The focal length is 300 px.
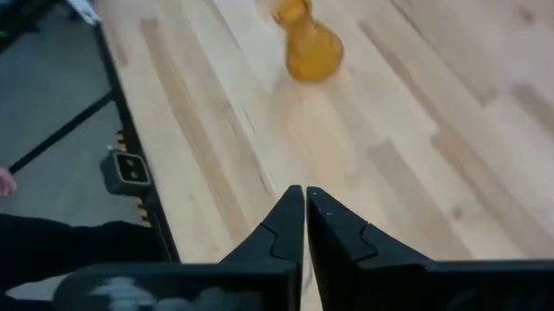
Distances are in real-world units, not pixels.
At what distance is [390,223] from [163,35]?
405mm

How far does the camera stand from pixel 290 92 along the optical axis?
354 millimetres

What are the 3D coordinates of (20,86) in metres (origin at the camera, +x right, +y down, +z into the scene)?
(-0.465, -0.126, 0.547)

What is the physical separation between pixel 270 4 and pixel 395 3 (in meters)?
0.156

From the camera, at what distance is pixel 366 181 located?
30.3cm

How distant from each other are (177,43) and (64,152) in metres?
0.250

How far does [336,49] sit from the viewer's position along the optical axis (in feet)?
1.087

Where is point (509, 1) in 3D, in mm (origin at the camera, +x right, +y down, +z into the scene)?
(230, -153, 290)

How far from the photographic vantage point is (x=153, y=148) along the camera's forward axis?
40.9cm

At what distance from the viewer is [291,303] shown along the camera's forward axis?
0.037 meters

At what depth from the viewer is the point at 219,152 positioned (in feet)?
1.217

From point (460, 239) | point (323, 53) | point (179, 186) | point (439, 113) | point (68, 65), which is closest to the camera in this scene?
point (460, 239)

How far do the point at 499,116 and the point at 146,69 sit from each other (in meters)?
0.444

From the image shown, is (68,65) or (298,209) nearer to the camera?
(298,209)

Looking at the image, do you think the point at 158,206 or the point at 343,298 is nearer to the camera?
the point at 343,298

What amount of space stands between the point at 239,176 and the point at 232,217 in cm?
4.7

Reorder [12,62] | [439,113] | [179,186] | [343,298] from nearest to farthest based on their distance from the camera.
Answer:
[343,298]
[439,113]
[179,186]
[12,62]

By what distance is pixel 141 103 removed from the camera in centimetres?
43.4

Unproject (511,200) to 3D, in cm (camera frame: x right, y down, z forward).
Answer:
(20.4, 3.9, 25.6)

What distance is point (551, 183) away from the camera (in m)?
0.249

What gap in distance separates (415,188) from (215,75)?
0.279 meters

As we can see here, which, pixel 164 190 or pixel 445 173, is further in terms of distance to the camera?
pixel 164 190

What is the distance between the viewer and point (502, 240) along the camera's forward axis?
25.3 centimetres
